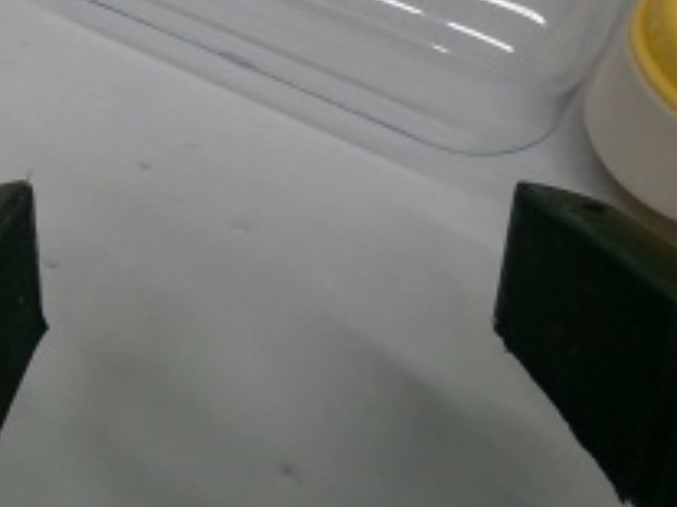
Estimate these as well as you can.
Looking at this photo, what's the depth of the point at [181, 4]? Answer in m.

Depth: 0.158 m.

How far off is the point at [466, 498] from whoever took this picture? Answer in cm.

Its depth is about 11.3 cm.

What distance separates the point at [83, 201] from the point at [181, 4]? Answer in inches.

The distance is about 2.3 in.

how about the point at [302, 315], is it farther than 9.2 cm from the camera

Yes

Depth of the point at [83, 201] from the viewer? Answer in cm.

It's roughly 12.8 cm from the lens.

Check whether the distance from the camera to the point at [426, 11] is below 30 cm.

Yes

